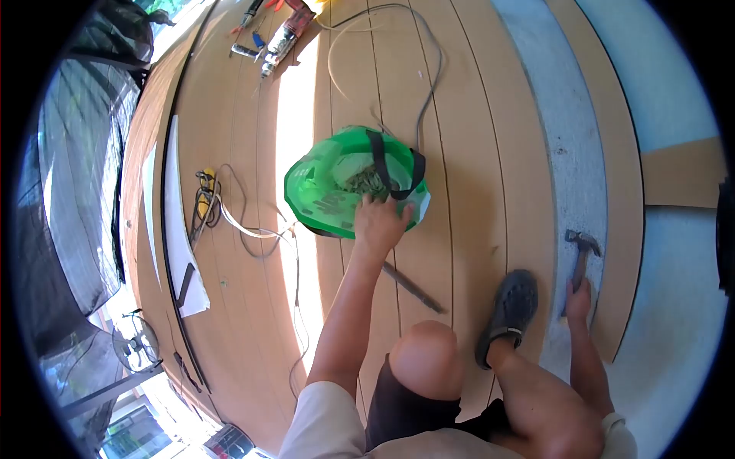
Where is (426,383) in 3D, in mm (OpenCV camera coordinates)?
(83, 245, 330)

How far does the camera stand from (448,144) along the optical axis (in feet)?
1.846

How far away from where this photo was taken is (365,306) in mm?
390

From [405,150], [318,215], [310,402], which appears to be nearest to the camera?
[310,402]

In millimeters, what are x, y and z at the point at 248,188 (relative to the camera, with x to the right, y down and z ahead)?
(-445, -168, 728)

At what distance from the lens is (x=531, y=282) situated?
48.8cm

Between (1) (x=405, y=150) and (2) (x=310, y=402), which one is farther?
(1) (x=405, y=150)

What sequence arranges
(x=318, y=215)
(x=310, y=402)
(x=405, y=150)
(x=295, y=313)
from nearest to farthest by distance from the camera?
(x=310, y=402)
(x=405, y=150)
(x=318, y=215)
(x=295, y=313)

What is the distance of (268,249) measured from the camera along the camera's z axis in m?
0.726

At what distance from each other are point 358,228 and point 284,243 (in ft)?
1.218

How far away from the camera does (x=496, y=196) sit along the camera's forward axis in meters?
0.545

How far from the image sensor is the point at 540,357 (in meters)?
0.551

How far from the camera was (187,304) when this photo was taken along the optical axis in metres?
0.887

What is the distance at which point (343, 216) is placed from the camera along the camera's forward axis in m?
0.513

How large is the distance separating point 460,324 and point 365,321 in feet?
1.124

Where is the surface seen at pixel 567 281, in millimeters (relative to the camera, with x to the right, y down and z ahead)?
(563, 132, 511)

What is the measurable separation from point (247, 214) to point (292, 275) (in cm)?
27.2

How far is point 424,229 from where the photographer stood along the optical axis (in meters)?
0.607

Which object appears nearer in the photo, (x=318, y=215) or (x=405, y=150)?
(x=405, y=150)

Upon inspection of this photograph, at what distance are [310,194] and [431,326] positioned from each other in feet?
1.271

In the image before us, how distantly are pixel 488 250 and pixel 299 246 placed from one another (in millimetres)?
541

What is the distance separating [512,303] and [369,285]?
0.376m
